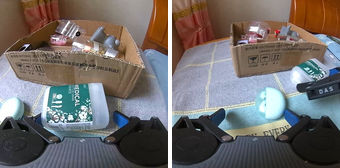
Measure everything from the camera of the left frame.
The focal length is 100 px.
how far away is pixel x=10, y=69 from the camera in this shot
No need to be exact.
Approx. 0.22 meters

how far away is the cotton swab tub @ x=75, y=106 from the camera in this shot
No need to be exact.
Approx. 0.10 meters

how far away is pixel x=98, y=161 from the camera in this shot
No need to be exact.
Approx. 0.04 meters

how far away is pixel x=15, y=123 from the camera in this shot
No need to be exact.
Approx. 0.07 meters

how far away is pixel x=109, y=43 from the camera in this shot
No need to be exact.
Approx. 0.20 meters

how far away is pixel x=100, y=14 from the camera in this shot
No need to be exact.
Approx. 0.65 meters

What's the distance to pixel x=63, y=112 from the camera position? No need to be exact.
Approx. 0.10 meters

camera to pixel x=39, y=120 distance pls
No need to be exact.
Approx. 0.09 meters

